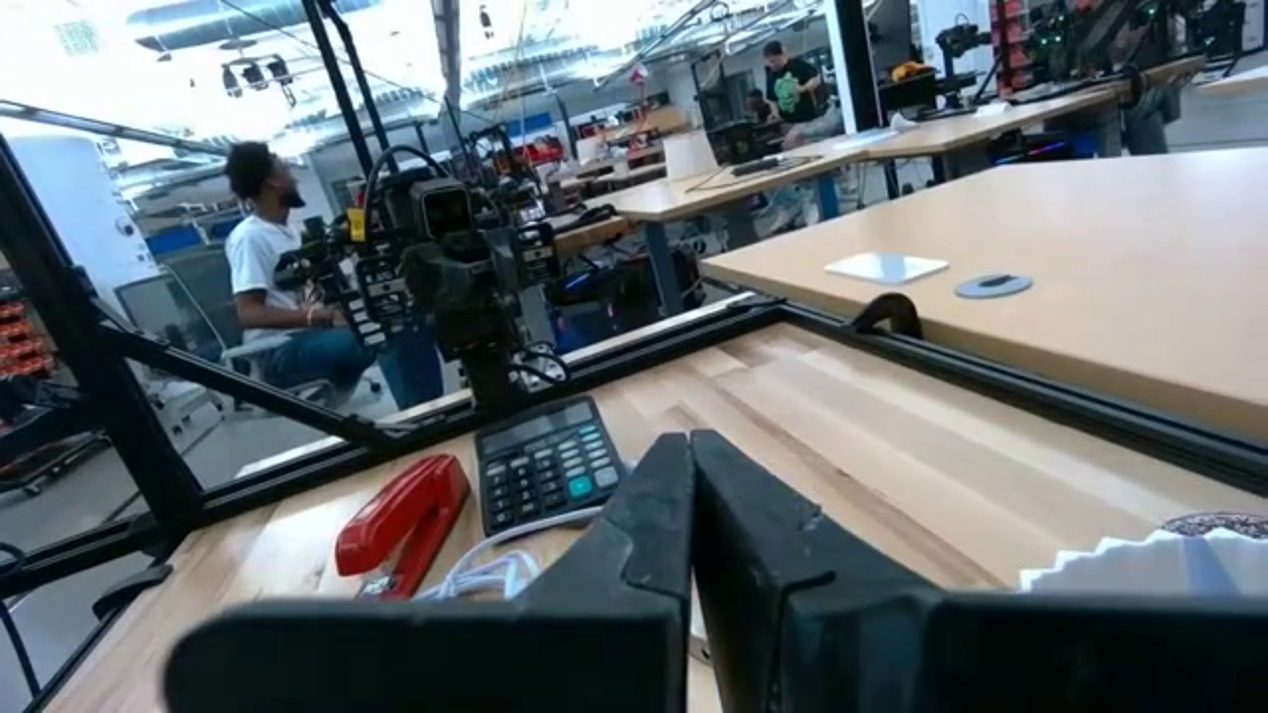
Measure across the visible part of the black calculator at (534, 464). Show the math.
True size ≈ 11.6 cm
Edges: (480, 480), (610, 443)
Size in pixels = √((610 − 480)² + (480 − 443)²) = 135 px
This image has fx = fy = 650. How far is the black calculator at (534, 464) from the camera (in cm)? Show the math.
Distance = focal length × true size ÷ size in pixels = 650 × 11.6 ÷ 135 = 55.9 cm
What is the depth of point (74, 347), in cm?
63.7
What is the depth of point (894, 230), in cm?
108.5
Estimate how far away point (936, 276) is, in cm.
79.4
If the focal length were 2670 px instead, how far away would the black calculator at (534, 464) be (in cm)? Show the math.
Distance = focal length × true size ÷ size in pixels = 2670 × 11.6 ÷ 135 = 229.4 cm
